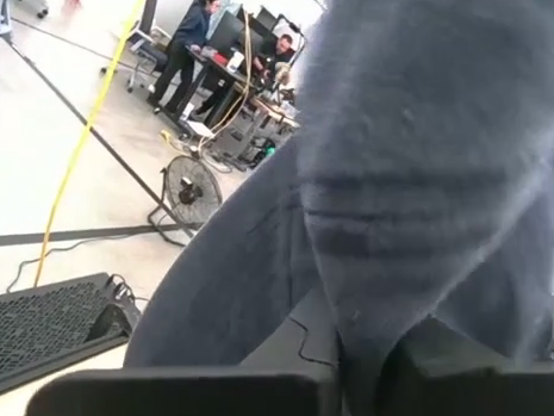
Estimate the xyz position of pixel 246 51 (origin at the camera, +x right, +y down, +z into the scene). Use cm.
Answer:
(-37.0, -191.5, 479.8)

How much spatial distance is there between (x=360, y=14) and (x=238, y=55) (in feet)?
16.60

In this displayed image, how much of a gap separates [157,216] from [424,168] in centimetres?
314.2

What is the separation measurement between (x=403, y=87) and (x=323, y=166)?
0.02m

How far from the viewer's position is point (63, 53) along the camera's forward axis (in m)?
4.82

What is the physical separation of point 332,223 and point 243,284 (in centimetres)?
4.1

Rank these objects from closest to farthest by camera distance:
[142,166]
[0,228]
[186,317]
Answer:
[186,317] → [0,228] → [142,166]

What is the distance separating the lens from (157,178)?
3597 millimetres

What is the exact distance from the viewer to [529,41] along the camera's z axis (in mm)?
67

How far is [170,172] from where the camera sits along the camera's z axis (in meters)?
2.89

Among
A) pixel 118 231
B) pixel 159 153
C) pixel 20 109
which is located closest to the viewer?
pixel 118 231

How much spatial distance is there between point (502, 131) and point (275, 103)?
221.74 inches

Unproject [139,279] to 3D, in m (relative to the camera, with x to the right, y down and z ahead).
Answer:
(-0.808, 0.425, 2.352)

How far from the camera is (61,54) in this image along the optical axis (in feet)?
15.47

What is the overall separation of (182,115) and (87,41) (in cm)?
167.8

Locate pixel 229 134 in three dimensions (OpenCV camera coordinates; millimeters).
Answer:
(-662, -1046, 5558)

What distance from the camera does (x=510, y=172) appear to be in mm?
72

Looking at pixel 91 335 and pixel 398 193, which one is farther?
pixel 91 335

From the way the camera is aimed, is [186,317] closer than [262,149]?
Yes

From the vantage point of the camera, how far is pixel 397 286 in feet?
0.24

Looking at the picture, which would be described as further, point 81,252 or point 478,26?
point 81,252

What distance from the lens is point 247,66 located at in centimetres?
482.5

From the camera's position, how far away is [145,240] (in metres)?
2.73
